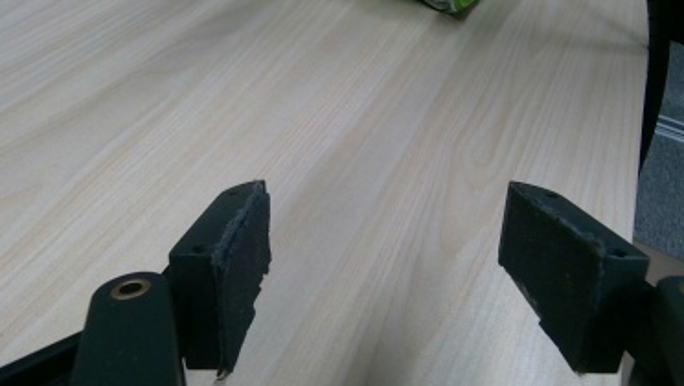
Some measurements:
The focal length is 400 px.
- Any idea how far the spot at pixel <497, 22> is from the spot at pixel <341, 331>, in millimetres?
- Around 227 mm, point to point.
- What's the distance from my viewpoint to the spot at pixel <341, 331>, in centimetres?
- About 14.4 cm.
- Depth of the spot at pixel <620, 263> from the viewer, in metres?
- Somewhere near 0.067 m.
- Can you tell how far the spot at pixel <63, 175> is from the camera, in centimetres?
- Somewhere near 18.0 cm.
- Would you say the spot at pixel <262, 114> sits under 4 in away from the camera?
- No.
